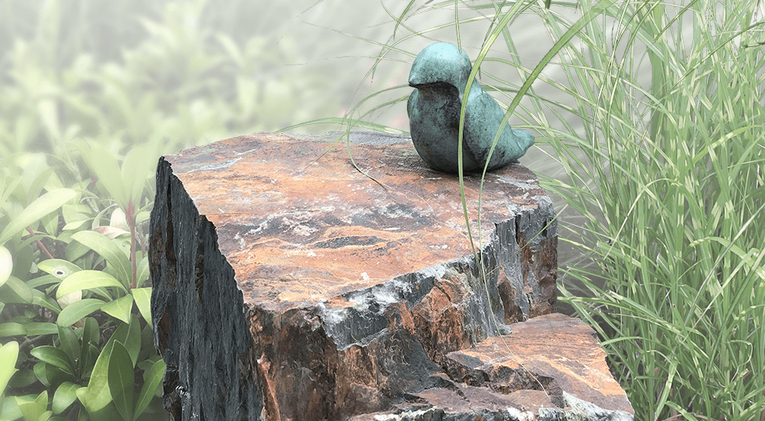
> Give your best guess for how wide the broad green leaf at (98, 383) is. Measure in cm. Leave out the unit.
2.5
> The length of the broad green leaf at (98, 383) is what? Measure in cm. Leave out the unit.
10.0
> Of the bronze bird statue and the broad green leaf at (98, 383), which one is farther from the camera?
broad green leaf
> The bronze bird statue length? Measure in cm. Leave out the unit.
14.0
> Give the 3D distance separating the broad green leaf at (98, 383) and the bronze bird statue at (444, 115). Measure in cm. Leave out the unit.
57.6
